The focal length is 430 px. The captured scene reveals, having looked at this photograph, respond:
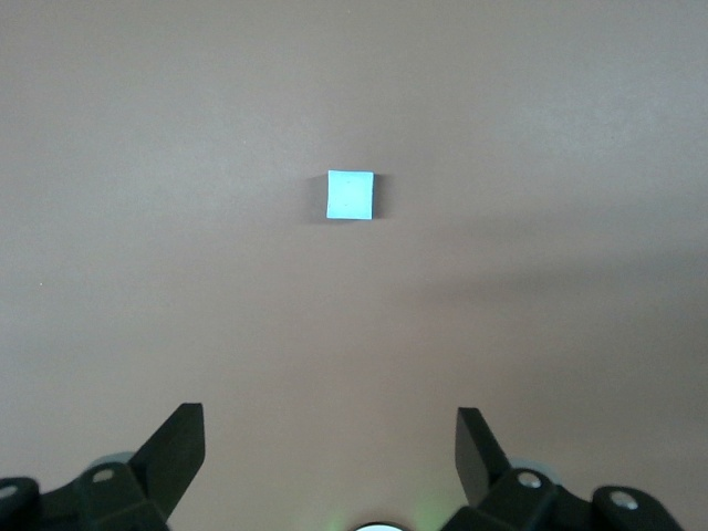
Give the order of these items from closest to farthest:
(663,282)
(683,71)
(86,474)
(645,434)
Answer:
(86,474) < (683,71) < (663,282) < (645,434)

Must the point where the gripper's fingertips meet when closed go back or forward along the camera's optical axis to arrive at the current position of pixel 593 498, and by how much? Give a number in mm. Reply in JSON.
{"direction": "back", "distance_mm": 65}

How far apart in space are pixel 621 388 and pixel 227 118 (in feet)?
2.324

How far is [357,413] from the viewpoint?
67.1cm

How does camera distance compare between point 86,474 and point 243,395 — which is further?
point 243,395

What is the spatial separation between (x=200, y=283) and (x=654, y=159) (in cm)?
67.2

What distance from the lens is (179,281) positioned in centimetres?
64.2

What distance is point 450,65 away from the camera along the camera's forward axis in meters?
0.578

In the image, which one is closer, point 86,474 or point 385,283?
point 86,474

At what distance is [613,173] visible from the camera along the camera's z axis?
0.596m

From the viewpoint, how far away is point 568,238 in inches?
24.17

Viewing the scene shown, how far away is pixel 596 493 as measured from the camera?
3.91 inches

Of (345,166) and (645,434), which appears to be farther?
(645,434)

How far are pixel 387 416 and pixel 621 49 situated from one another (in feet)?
2.016

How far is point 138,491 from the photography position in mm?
107

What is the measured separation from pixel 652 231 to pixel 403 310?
373mm

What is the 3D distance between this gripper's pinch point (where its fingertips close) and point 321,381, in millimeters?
513

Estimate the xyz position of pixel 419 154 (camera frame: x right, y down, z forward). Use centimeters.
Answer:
(8.7, -16.2, 60.0)

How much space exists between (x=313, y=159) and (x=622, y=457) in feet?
2.172

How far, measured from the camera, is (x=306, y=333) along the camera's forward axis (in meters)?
0.650

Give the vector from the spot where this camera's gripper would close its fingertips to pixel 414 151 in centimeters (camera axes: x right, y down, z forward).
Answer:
(9.0, -22.9, 43.6)

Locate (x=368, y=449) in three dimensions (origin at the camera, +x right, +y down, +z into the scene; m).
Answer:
(0.018, 0.286, 0.681)

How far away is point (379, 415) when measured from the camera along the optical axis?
2.200 feet

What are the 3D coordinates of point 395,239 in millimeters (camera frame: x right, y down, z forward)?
(55, -45, 622)

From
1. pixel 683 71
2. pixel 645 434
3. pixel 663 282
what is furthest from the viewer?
pixel 645 434

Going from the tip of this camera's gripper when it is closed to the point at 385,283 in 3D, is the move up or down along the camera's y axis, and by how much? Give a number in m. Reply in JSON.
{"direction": "up", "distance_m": 0.042}

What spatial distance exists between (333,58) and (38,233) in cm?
50.6
